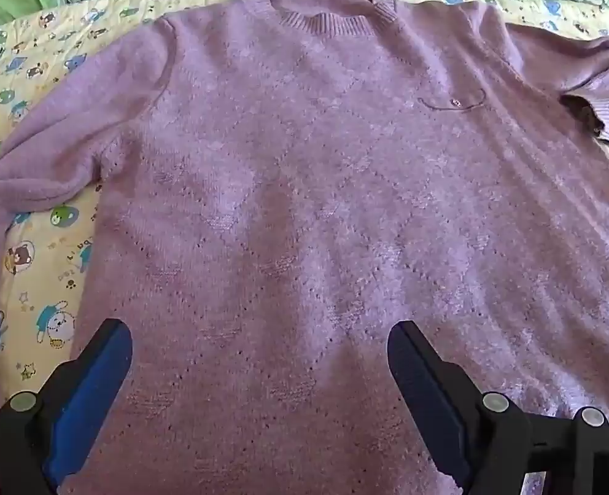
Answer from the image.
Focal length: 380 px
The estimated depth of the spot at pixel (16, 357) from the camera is 193 millimetres.
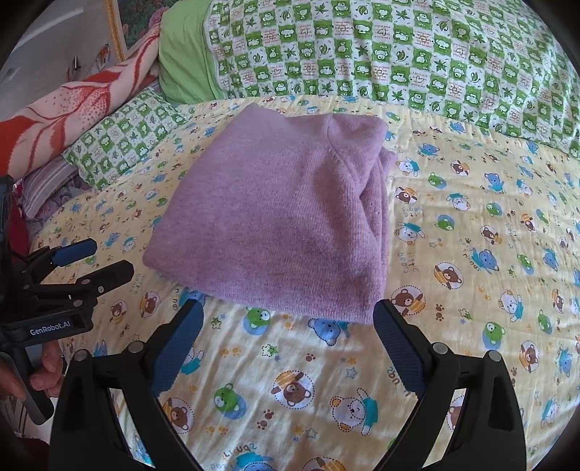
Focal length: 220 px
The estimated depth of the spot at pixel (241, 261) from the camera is 178 millimetres.
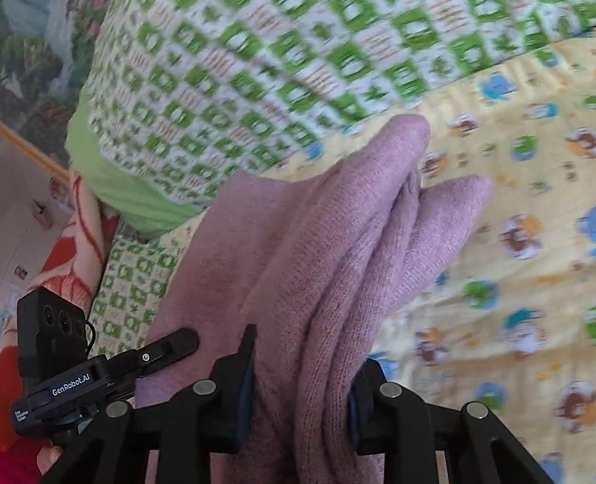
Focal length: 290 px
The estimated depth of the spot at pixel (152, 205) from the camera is 631 millimetres.
